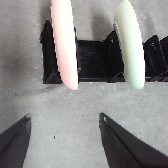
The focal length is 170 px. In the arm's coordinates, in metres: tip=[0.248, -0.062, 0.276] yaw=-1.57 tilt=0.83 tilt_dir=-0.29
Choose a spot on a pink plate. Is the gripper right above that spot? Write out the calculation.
Pink plate: at (65, 36)
Spot straight below the gripper: (28, 143)
Gap right in the image ≈ 0.023 m
Gap up in the image ≈ 0.135 m
Image right, in the arm's axes = (cos(yaw), sin(yaw)) = (cos(-1.57), sin(-1.57)) = (0.001, -1.000)
Image up, in the arm's axes = (-sin(yaw), cos(yaw)) = (1.000, 0.001)
Move = gap right * image right + gap up * image up = 0.023 * (0.001, -1.000) + 0.135 * (1.000, 0.001) = (0.135, -0.023) m
New position = tip + move = (0.248, -0.062) + (0.135, -0.023) = (0.383, -0.085) m
Distance to move = sqrt(0.135^2 + (-0.023)^2) = 0.137 m
Lined up (within 0.02 m)? 0.137 >= 0.02, so no
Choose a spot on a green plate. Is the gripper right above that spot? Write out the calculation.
Green plate: at (129, 43)
Spot straight below the gripper: (28, 143)
Gap right in the image ≈ 0.149 m
Gap up in the image ≈ 0.161 m
Image right, in the arm's axes = (cos(yaw), sin(yaw)) = (cos(-1.57), sin(-1.57)) = (0.001, -1.000)
Image up, in the arm's axes = (-sin(yaw), cos(yaw)) = (1.000, 0.001)
Move = gap right * image right + gap up * image up = 0.149 * (0.001, -1.000) + 0.161 * (1.000, 0.001) = (0.161, -0.149) m
New position = tip + move = (0.248, -0.062) + (0.161, -0.149) = (0.409, -0.211) m
Distance to move = sqrt(0.161^2 + (-0.149)^2) = 0.219 m
Lined up (within 0.02 m)? 0.219 >= 0.02, so no
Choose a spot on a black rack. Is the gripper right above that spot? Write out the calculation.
Black rack: at (93, 59)
Spot straight below the gripper: (28, 143)
Gap right in the image ≈ 0.151 m
Gap up in the image ≈ 0.210 m
Image right, in the arm's axes = (cos(yaw), sin(yaw)) = (cos(-1.57), sin(-1.57)) = (0.001, -1.000)
Image up, in the arm's axes = (-sin(yaw), cos(yaw)) = (1.000, 0.001)
Move = gap right * image right + gap up * image up = 0.151 * (0.001, -1.000) + 0.210 * (1.000, 0.001) = (0.210, -0.151) m
New position = tip + move = (0.248, -0.062) + (0.210, -0.151) = (0.458, -0.213) m
Distance to move = sqrt(0.210^2 + (-0.151)^2) = 0.259 m
Lined up (within 0.02 m)? 0.259 >= 0.02, so no
